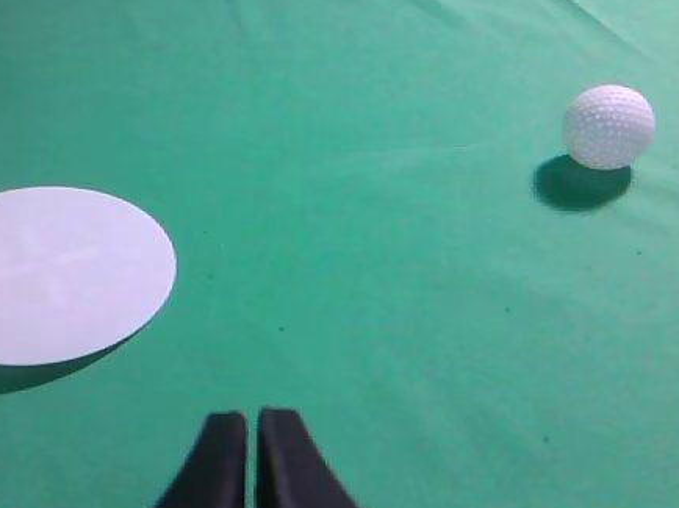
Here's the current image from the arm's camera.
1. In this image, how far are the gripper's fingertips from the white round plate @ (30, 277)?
About 24.3 centimeters.
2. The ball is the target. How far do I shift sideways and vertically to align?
16.5 centimeters right, then 0.8 centimeters up.
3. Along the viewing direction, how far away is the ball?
About 35.5 centimeters.
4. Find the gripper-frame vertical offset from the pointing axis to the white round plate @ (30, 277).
5.4 centimeters down.
